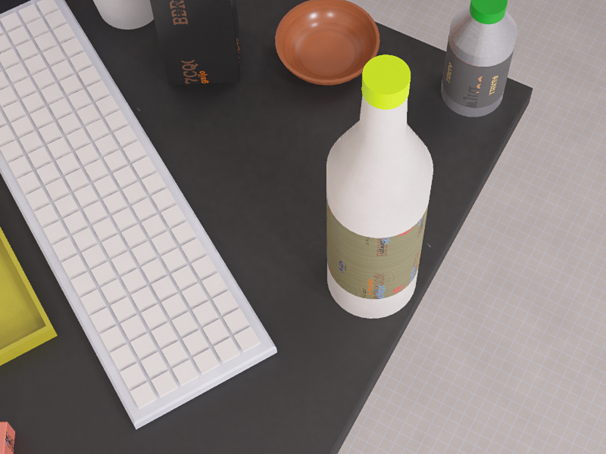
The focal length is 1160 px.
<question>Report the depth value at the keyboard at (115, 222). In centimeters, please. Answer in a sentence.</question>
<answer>The scene depth at the keyboard at (115, 222) is 99.9 centimeters.</answer>
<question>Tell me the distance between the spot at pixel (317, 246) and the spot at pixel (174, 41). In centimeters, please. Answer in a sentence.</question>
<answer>From the spot at pixel (317, 246) to the spot at pixel (174, 41) it is 22.1 centimeters.</answer>
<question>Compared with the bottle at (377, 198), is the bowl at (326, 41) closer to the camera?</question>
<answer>No.</answer>
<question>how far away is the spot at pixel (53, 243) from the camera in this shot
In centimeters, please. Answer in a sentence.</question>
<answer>The distance between the lens and the spot at pixel (53, 243) is 99.4 centimeters.</answer>
